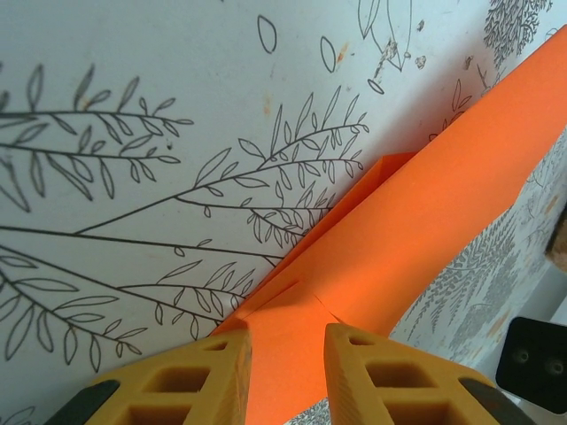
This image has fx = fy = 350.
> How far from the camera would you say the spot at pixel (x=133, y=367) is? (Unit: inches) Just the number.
2.7
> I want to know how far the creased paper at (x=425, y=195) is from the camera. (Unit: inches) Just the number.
4.4
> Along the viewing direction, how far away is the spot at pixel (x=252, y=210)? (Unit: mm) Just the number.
75
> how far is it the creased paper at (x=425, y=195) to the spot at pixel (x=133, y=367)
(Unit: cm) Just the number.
9.5
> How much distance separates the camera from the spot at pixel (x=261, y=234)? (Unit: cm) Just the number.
8.0
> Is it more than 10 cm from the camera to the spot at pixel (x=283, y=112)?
no
